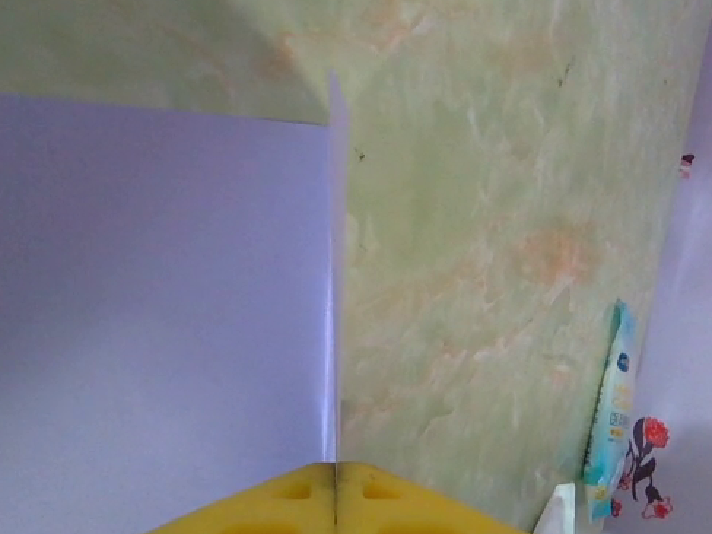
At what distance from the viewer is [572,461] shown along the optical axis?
44.5 centimetres

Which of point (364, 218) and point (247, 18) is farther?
point (364, 218)

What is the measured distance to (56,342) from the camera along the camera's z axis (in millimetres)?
108

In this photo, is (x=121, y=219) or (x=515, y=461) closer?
(x=121, y=219)

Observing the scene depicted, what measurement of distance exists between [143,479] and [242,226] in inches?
2.48

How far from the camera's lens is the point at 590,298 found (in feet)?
1.35

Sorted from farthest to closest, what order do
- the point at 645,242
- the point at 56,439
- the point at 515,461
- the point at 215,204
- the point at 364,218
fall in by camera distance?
the point at 645,242, the point at 515,461, the point at 364,218, the point at 215,204, the point at 56,439

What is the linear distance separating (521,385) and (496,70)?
17.5 centimetres

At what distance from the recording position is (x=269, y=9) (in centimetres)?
14.2

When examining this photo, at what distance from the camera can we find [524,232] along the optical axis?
0.29 m

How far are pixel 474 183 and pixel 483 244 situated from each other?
0.03 m

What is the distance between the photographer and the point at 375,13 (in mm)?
175

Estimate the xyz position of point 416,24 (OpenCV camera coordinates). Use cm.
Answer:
(2.0, -8.1, 19.3)

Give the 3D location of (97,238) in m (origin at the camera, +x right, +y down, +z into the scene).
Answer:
(-0.052, -0.006, 0.112)

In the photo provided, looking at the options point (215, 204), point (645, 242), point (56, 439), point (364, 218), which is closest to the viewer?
point (56, 439)

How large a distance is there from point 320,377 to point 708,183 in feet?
1.99

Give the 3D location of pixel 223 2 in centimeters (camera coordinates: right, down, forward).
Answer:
(-3.0, -6.1, 13.1)

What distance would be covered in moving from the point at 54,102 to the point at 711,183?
26.73 inches

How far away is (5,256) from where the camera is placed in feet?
0.33

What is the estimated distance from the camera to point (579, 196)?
0.36 metres

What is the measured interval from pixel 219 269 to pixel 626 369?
1.429 feet

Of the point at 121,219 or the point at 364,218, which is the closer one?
the point at 121,219

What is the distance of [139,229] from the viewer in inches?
4.66
